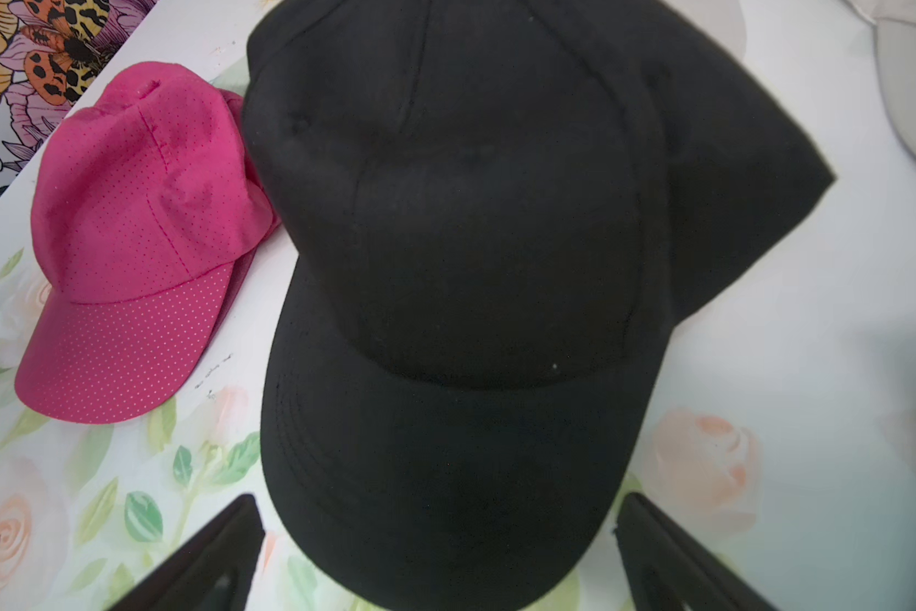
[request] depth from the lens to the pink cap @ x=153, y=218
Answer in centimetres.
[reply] 21.6 cm
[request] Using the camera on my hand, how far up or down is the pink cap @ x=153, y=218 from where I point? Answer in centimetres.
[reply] Up by 3.0 cm
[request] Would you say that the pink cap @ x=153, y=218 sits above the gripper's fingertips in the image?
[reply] Yes
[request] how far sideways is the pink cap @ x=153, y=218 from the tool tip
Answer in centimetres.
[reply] Left by 16.9 cm
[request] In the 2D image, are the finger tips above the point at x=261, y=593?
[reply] Yes
